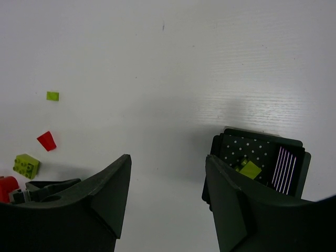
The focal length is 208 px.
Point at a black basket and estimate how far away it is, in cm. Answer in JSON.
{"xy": [286, 157], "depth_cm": 23.0}
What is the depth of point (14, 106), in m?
0.411
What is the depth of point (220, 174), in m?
0.107
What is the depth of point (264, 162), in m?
0.286
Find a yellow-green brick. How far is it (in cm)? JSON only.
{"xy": [26, 164], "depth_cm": 38.9}
